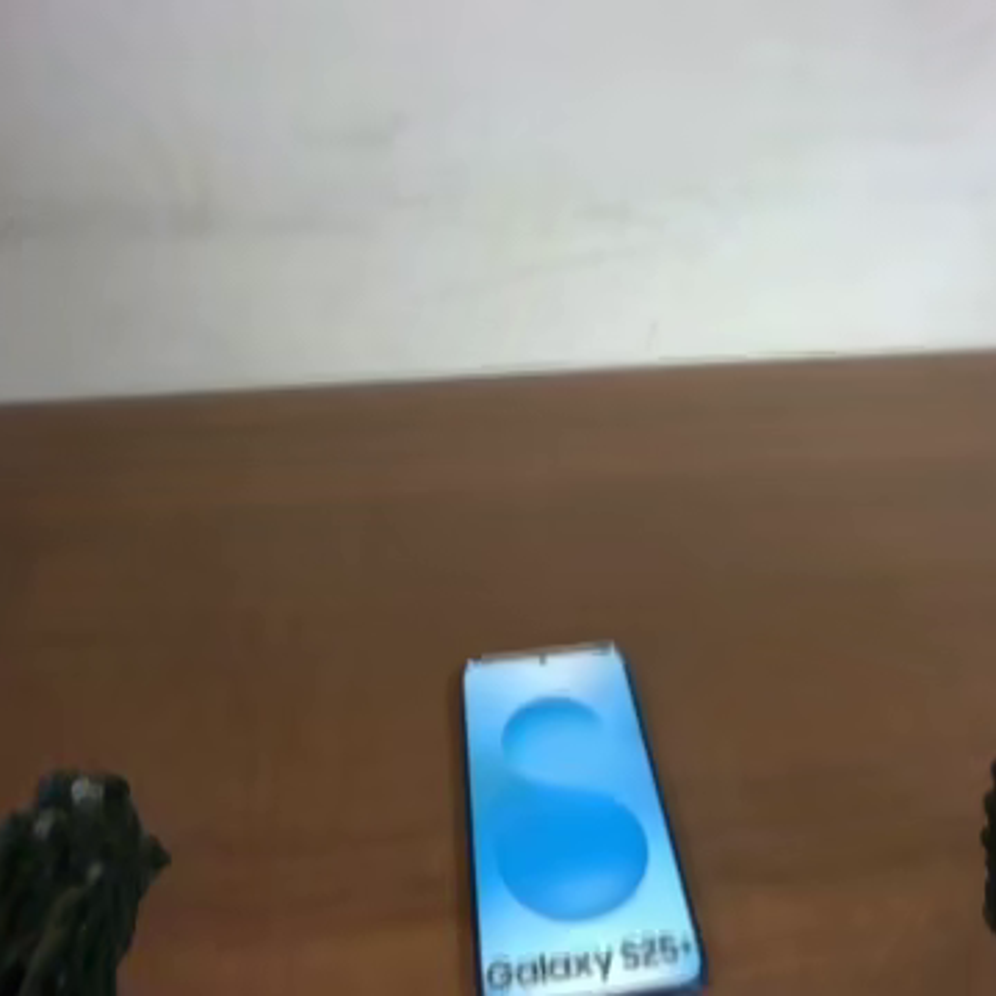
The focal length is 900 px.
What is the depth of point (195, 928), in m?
0.310
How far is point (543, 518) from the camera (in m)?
0.509
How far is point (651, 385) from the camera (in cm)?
63.9
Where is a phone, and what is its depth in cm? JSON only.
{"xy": [585, 911], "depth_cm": 30.9}
